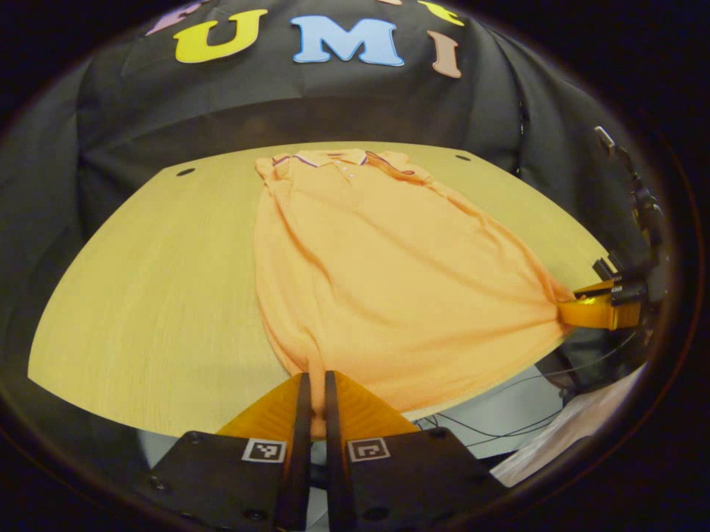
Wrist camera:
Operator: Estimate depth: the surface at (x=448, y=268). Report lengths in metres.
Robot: ~0.242 m.
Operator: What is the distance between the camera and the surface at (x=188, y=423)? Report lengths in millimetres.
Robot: ~101 mm.
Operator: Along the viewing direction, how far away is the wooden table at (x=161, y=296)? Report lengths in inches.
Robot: ~7.2 in.
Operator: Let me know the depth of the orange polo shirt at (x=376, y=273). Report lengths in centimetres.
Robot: ~23.2 cm.
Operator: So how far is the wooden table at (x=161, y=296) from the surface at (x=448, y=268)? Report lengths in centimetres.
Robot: ~30.8 cm.
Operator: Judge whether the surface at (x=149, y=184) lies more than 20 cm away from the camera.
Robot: Yes.
